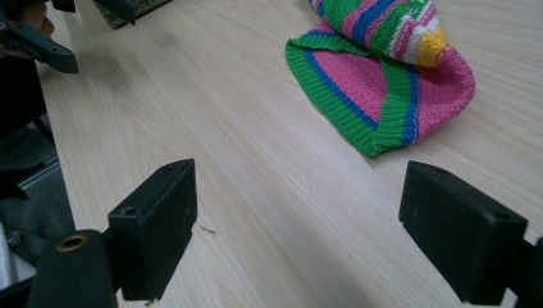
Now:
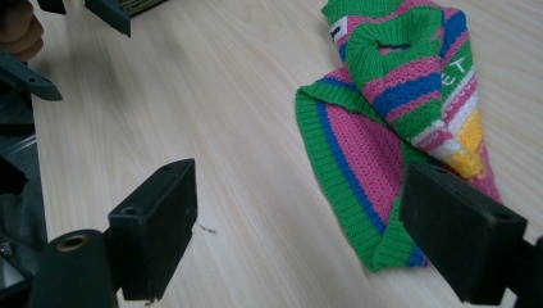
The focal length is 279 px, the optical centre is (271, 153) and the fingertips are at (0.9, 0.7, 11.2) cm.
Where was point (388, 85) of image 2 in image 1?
[362, 11]
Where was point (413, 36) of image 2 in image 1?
out of view
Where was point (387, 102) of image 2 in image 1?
[363, 23]
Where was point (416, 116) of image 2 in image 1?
[388, 21]
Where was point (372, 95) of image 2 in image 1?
[350, 26]
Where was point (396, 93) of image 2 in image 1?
[369, 13]
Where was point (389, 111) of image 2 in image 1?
[366, 29]
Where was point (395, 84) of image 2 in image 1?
[367, 8]
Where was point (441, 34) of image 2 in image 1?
out of view
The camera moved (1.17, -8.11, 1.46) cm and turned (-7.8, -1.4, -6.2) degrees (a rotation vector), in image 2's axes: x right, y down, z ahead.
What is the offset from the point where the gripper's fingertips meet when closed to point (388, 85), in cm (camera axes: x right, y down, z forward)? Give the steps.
Match in image 1: (362, 11)
Lens distortion: small
With the camera's turn undone = (362, 11) rotated by (7.8, 1.4, 6.2) degrees = (396, -30)
Parallax in y = -30 − 85 = -115 px
Pixels from centre = -30 − 153 = -183 px
Depth = (focal length × move down − pixels from centre × move ahead) / parallax = (279 × (-8.11) − (-183) × 1.46) / (-115) = (-2262.69 − (-267.18)) / (-115) = -1995.51 / (-115) = 17.4 cm
Right of the camera = (x − centre x) × depth / focal length = (388 − 271) × 17.4 / 279 = 7.3 cm
Down from the camera = (y − centre y) × depth / focal length = (85 − 153) × 17.4 / 279 = -4.2 cm
Offset = (right, down, depth) − fingertips = (7.3, -4.2, 17.4) − (0.9, 0.7, 11.2) = (6.4, -4.9, 6.2) cm
Between the fingers? no
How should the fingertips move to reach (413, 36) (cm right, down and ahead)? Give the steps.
Match in image 1: out of view, so can't triangulate
Depth by eye ≈ 19.3 cm
Right of the camera = (x − centre x) × depth / focal length = (413 − 271) × 19.3 / 279 = 9.8 cm
Down from the camera = (y − centre y) × depth / focal length = (36 − 153) × 19.3 / 279 = -8.1 cm
Offset = (right, down, depth) − fingertips = (9.8, -8.1, 19.3) − (0.9, 0.7, 11.2) = (8.9, -8.8, 8.1) cm
Between the fingers? no
